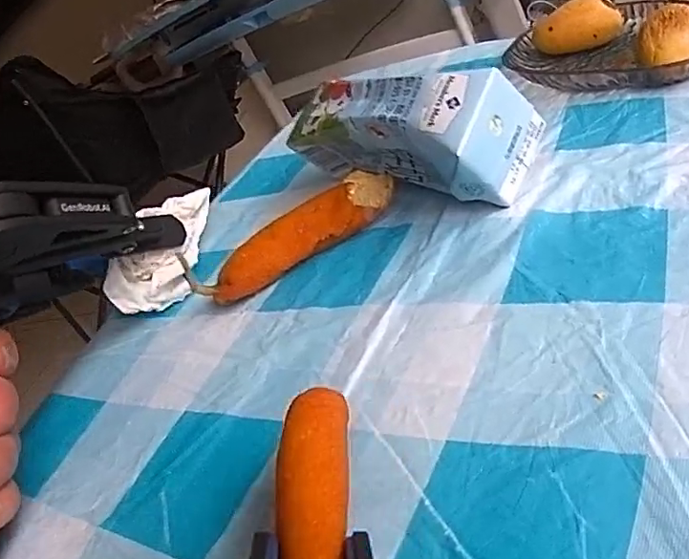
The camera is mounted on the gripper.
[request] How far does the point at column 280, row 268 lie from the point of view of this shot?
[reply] 25.8 centimetres.
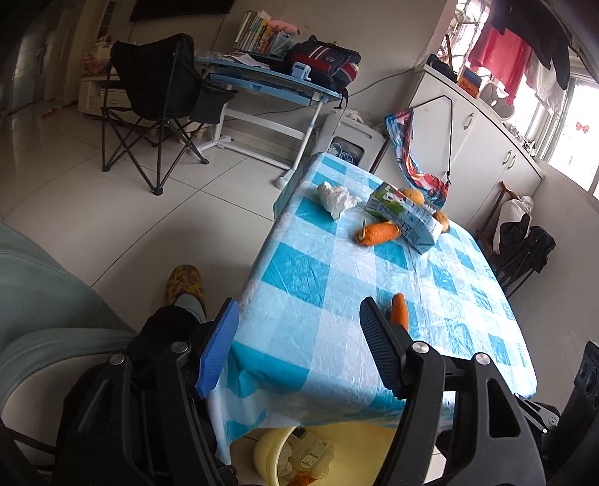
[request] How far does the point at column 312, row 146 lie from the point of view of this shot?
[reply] 131.6 centimetres.
